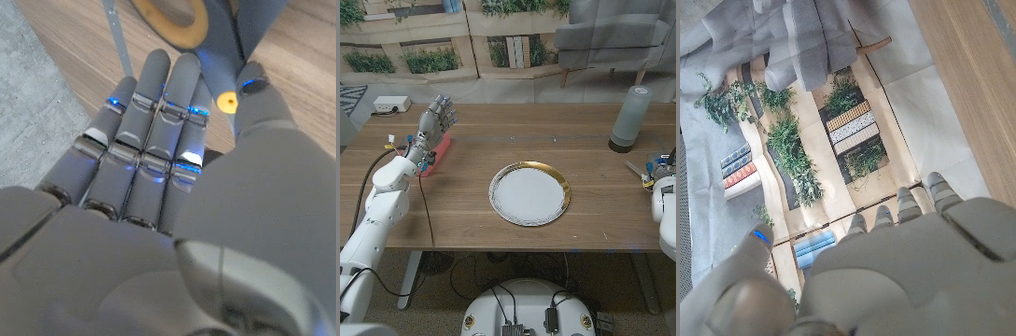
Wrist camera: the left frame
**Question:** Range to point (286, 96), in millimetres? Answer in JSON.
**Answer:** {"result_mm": 165}

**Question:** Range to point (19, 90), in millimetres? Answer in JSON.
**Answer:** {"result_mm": 478}

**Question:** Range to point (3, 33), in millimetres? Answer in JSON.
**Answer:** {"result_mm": 396}

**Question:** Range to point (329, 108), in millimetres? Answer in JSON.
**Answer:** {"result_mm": 149}

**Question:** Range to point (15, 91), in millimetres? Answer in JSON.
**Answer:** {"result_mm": 474}

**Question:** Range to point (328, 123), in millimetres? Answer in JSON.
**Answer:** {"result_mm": 159}

